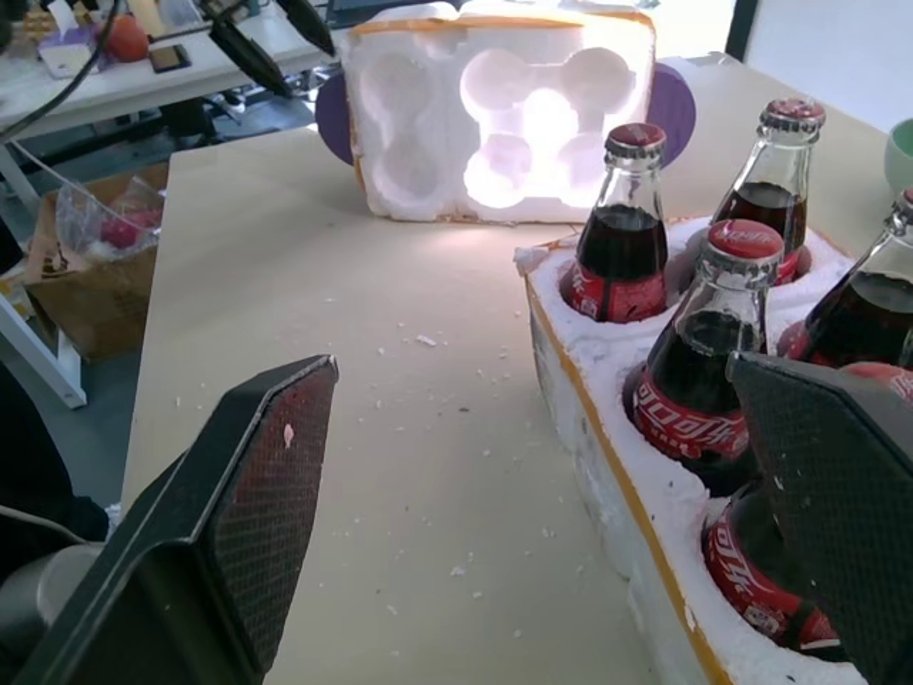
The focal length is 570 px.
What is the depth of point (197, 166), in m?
0.723
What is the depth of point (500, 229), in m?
0.558
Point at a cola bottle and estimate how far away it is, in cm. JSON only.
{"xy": [614, 281], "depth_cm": 28.1}
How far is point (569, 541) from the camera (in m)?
0.313
